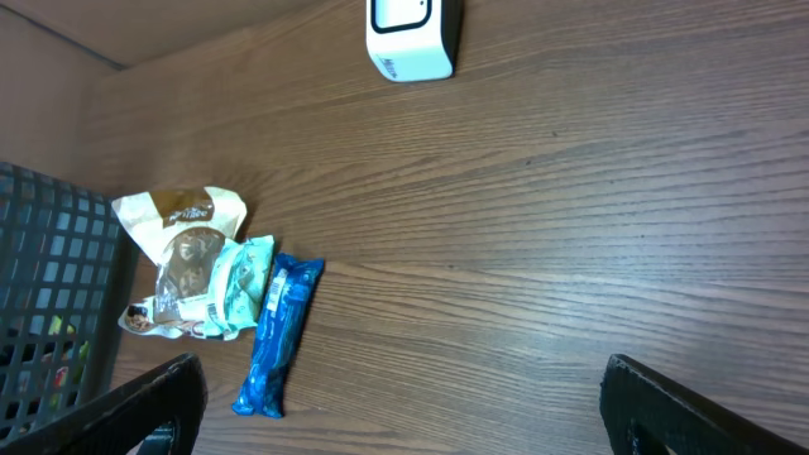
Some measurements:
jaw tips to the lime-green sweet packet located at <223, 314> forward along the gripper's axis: 320 mm
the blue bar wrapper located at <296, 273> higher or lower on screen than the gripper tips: higher
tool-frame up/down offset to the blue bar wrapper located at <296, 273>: down 174 mm
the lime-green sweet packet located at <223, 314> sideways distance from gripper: left 211 mm
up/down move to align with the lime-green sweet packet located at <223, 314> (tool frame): down 223 mm
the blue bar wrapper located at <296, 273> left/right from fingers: left 122 mm
